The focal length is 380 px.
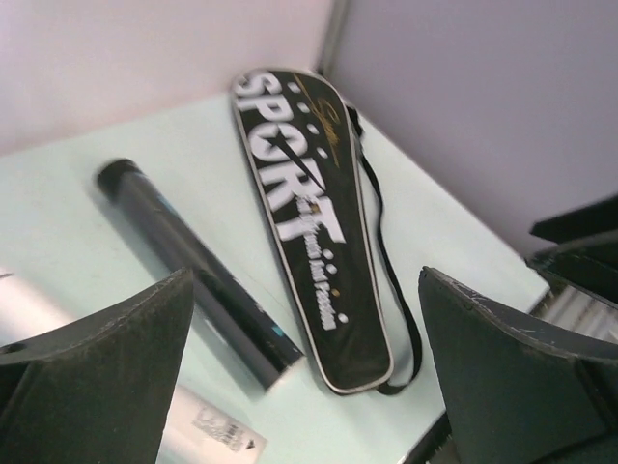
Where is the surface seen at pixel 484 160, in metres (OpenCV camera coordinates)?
(0.343, -0.139, 0.748)

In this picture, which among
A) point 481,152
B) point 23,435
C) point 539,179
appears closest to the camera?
point 23,435

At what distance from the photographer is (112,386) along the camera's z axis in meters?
0.088

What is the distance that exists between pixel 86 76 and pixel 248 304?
459mm

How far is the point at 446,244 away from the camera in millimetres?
679

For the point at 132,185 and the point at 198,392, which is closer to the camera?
the point at 198,392

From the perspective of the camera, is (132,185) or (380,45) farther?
(380,45)

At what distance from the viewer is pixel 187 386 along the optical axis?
1.503 ft

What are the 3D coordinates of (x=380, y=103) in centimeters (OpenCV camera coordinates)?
(16.0, -29.5, 87.7)

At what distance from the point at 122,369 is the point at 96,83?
674mm

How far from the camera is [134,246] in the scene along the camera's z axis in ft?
1.789

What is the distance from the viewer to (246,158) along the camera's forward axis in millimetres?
695

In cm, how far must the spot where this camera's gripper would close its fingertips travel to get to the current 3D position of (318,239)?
43.9

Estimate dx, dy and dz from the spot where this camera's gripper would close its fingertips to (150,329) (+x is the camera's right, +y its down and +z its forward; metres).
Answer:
(-0.045, 0.011, -0.041)

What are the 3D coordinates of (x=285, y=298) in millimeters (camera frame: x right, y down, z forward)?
(-38, 97, 549)

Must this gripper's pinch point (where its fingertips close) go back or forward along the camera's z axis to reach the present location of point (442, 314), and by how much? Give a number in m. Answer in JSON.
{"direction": "back", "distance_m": 0.023}

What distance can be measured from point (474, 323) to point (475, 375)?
1.4cm

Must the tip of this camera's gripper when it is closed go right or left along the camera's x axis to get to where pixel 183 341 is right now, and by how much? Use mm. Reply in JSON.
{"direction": "left", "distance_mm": 45}

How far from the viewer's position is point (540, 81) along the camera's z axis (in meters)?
0.615

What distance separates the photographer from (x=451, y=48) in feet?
2.297

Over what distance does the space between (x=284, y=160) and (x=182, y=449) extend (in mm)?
470

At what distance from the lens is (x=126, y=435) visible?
0.095 meters

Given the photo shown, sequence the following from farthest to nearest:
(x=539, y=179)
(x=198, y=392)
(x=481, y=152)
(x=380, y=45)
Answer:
(x=380, y=45) > (x=481, y=152) > (x=539, y=179) > (x=198, y=392)

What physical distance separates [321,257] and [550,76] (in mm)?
469

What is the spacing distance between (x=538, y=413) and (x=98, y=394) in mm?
92

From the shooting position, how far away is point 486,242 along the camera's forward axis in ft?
2.313
